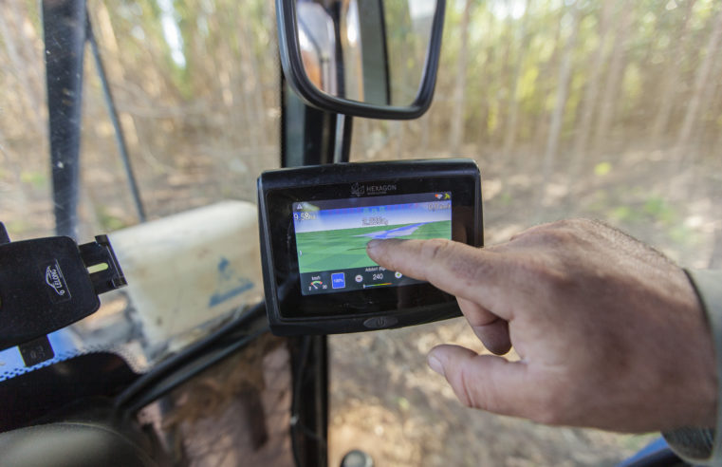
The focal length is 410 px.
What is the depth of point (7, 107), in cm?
24.6
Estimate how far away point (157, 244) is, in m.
0.31
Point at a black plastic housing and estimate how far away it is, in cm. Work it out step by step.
Position in the image: (370, 300)
Opposite edges: (264, 285), (480, 190)
Size in pixels = sqrt((480 - 264)^2 + (285 - 190)^2) = 236 px
Physical size ≈ 16.1 cm
Distance from the camera = focal length * physical size / size in pixels = 410 * 16.1 / 236 = 28.0 cm
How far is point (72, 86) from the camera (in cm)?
27.4
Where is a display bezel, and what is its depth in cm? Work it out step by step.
Position in the image: (363, 296)
Opposite edges: (274, 275), (475, 214)
Size in pixels = sqrt((475 - 274)^2 + (275 - 214)^2) = 210 px
Physical size ≈ 14.4 cm
Distance from the camera = focal length * physical size / size in pixels = 410 * 14.4 / 210 = 28.1 cm
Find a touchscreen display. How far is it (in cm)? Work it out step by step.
Position in the image: (355, 230)
Opposite edges: (298, 260), (450, 207)
Size in pixels = sqrt((450 - 298)^2 + (260 - 207)^2) = 161 px
Physical size ≈ 10.9 cm
Distance from the camera = focal length * physical size / size in pixels = 410 * 10.9 / 161 = 27.8 cm
